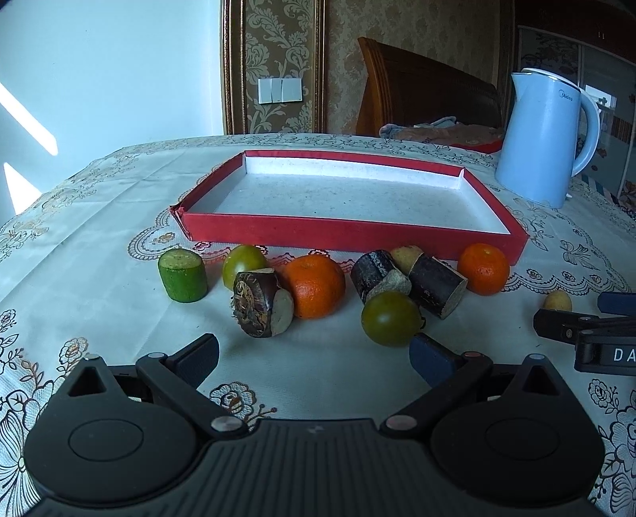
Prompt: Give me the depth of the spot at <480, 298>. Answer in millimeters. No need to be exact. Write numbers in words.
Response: Two hundred seven millimetres

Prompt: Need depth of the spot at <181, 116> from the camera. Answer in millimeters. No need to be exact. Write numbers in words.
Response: Seven hundred eighty-six millimetres

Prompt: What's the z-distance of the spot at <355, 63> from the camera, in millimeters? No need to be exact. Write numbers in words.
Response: One thousand eighty-four millimetres

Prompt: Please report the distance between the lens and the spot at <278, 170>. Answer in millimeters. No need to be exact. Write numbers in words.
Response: Three hundred ninety-six millimetres

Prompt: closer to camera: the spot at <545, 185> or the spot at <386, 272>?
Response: The spot at <386, 272>

